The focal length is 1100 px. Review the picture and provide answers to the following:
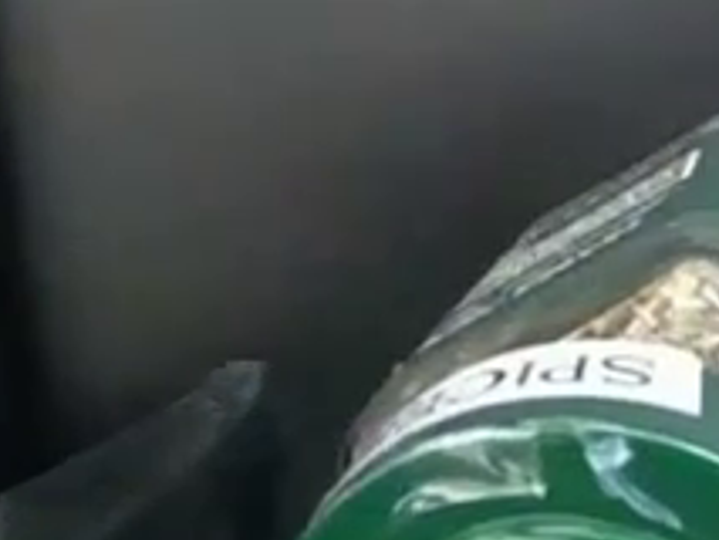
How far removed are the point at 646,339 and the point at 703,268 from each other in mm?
18

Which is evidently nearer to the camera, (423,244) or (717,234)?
(717,234)

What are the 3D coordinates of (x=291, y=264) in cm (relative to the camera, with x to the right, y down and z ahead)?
(-1.2, -0.1, 21.3)

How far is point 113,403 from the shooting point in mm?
242

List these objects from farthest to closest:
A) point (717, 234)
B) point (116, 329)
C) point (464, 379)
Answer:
point (116, 329) > point (717, 234) > point (464, 379)

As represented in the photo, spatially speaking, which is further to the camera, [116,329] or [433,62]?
[116,329]

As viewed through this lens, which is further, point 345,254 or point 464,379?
point 345,254

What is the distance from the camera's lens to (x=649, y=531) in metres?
0.066

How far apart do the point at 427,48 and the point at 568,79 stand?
2.5 cm

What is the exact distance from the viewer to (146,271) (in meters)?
0.227

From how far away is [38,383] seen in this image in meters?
0.247

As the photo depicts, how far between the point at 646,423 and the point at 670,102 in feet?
0.384

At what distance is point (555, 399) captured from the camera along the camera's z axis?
0.071 metres

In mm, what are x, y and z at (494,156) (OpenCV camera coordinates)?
(24, -20, 189)

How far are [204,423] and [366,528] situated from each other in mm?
23

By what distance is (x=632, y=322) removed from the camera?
0.081 m

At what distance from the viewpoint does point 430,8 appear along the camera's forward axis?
0.608ft

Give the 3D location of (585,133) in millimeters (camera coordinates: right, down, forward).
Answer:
(38, -23, 181)

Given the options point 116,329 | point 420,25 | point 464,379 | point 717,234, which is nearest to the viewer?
point 464,379

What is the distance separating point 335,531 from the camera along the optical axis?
0.248 ft

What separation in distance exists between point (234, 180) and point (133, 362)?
0.159 ft

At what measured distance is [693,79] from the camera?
17.0 centimetres
